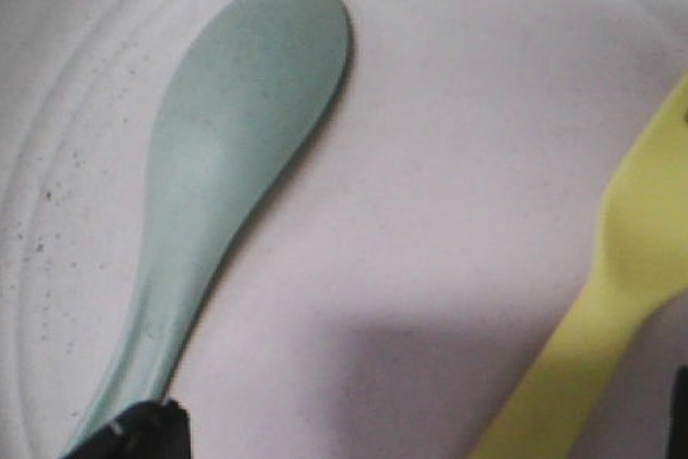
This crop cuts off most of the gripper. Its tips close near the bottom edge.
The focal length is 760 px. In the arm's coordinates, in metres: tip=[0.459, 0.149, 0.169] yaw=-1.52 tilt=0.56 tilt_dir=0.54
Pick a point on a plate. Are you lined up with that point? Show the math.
Plate: at (529, 20)
Going straight down, the gripper lands at: (480, 424)
Offset right in the image ≈ 0.012 m
Offset up in the image ≈ 0.083 m
Image right, in the arm's axes = (cos(yaw), sin(yaw)) = (cos(-1.52), sin(-1.52)) = (0.051, -0.999)
Image up, in the arm's axes = (-sin(yaw), cos(yaw)) = (0.999, 0.051)
Move = offset right × image right + offset up × image up = 0.012 × (0.051, -0.999) + 0.083 × (0.999, 0.051) = (0.084, -0.008) m
Goal = tip + move = (0.459, 0.149) + (0.084, -0.008) = (0.543, 0.141) m
Length of the move = √(0.084² + (-0.008)²) = 0.084 m
Lined up (within 0.02 m)? 0.084 ≥ 0.02, so no
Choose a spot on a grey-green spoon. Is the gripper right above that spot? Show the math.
Grey-green spoon: at (253, 86)
Going straight down, the gripper lands at: (480, 424)
Offset right in the image ≈ -0.044 m
Offset up in the image ≈ 0.071 m
Image right, in the arm's axes = (cos(yaw), sin(yaw)) = (cos(-1.52), sin(-1.52)) = (0.051, -0.999)
Image up, in the arm's axes = (-sin(yaw), cos(yaw)) = (0.999, 0.051)
Move = offset right × image right + offset up × image up = -0.044 × (0.051, -0.999) + 0.071 × (0.999, 0.051) = (0.069, 0.048) m
Goal = tip + move = (0.459, 0.149) + (0.069, 0.048) = (0.528, 0.197) m
Length of the move = √(0.069² + 0.048²) = 0.084 m
Lined up (within 0.02 m)? 0.084 ≥ 0.02, so no
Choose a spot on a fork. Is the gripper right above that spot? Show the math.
Fork: at (684, 197)
Going straight down, the gripper lands at: (480, 424)
Offset right in the image ≈ 0.040 m
Offset up in the image ≈ 0.043 m
Image right, in the arm's axes = (cos(yaw), sin(yaw)) = (cos(-1.52), sin(-1.52)) = (0.051, -0.999)
Image up, in the arm's axes = (-sin(yaw), cos(yaw)) = (0.999, 0.051)
Move = offset right × image right + offset up × image up = 0.040 × (0.051, -0.999) + 0.043 × (0.999, 0.051) = (0.045, -0.038) m
Goal = tip + move = (0.459, 0.149) + (0.045, -0.038) = (0.504, 0.111) m
Length of the move = √(0.045² + (-0.038)²) = 0.059 m
Lined up (within 0.02 m)? 0.059 ≥ 0.02, so no
